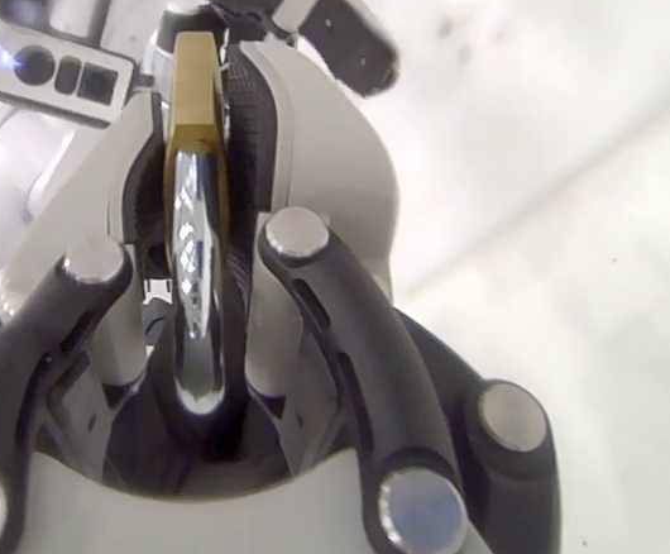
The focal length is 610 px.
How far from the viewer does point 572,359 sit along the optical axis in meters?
0.258

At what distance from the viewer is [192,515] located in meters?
0.067

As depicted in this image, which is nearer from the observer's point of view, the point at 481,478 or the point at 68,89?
the point at 481,478

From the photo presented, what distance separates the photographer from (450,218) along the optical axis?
32.7cm

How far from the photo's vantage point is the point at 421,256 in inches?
13.86

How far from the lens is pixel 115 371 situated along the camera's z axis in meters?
0.092

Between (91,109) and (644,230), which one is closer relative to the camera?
(644,230)

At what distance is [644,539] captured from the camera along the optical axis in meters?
0.232

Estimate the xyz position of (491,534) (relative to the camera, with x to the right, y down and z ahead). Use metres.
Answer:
(0.016, 0.026, 0.076)

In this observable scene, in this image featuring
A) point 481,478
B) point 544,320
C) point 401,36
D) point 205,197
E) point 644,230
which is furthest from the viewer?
point 401,36

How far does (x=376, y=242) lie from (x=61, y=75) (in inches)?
7.62

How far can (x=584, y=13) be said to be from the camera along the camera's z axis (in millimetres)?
237

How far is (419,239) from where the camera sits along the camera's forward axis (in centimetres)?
35.4

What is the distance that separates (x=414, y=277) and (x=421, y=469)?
0.954 ft

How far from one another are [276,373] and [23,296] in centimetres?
3.9

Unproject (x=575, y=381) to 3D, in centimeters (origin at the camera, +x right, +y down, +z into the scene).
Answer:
(8.5, 3.6, 25.6)

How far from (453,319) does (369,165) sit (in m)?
0.228

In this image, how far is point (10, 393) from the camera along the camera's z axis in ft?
0.231

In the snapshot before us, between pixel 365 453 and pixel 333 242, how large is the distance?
0.097ft

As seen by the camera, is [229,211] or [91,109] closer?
[229,211]

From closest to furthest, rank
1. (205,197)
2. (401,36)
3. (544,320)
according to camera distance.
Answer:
1. (205,197)
2. (544,320)
3. (401,36)

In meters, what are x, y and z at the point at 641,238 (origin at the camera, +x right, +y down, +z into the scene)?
(0.100, -0.014, 0.225)
